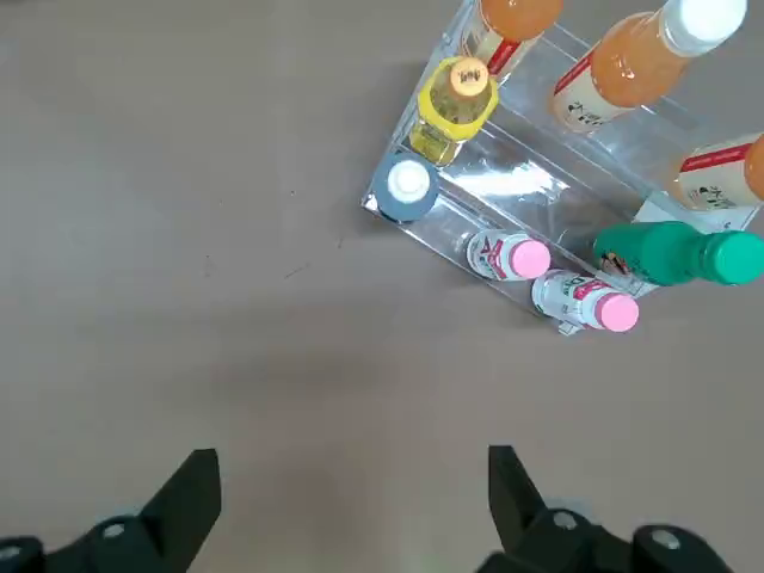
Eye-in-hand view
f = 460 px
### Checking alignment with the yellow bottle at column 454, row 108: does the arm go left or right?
Right.

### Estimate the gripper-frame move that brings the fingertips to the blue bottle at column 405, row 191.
28 millimetres to the right, 113 millimetres up and 296 millimetres forward.

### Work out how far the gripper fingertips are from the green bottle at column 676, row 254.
Roughly 398 millimetres.

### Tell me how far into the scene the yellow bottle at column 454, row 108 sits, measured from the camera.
Roughly 367 millimetres.

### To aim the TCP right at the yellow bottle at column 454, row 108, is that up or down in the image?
Up.

